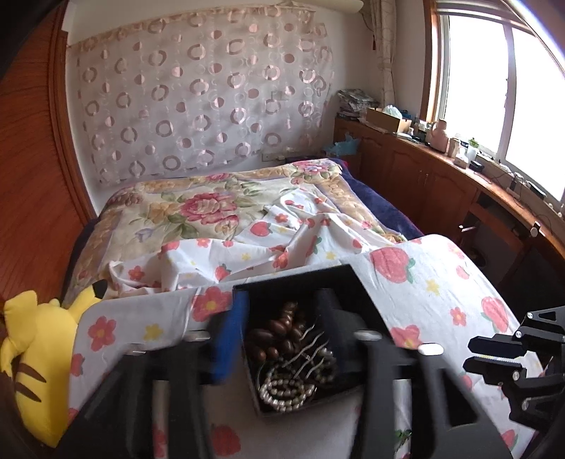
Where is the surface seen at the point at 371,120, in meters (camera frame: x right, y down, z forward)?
(0.749, -1.008, 1.514)

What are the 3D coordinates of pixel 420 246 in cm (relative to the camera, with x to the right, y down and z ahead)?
(25.6, 1.3, 34.3)

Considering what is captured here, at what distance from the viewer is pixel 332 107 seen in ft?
5.96

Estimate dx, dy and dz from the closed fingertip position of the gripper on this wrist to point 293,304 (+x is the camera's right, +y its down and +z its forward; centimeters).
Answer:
(1.2, 3.6, 10.1)

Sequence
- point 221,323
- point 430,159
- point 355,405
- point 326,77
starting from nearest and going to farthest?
point 221,323 → point 355,405 → point 430,159 → point 326,77

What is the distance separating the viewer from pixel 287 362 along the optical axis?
18.3 cm

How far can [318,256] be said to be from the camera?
1.902 feet

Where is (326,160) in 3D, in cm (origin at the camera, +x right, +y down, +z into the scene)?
(28.7, -51.7, 132.0)

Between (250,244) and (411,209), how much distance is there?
1.25m

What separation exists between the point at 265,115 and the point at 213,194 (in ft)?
3.66

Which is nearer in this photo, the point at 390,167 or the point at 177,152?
the point at 390,167

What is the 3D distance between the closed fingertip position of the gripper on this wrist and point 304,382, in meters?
0.11

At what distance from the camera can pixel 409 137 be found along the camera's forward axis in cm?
131.6

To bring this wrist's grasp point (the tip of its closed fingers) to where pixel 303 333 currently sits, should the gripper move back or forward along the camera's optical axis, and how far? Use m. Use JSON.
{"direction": "forward", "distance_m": 0.073}

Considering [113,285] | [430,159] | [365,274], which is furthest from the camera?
[430,159]

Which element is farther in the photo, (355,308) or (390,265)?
(390,265)

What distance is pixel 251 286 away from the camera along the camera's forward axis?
210 mm

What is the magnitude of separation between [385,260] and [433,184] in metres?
1.23

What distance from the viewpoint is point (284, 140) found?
188.3cm

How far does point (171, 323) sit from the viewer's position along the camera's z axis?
0.746ft

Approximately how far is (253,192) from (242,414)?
97.8cm

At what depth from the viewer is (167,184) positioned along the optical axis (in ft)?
3.53

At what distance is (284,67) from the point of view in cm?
143.4

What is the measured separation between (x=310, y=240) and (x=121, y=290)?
578mm

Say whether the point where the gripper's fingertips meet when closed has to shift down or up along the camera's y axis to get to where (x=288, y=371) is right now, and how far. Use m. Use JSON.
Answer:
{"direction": "down", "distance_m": 0.093}

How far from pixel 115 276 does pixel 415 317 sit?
0.73 meters
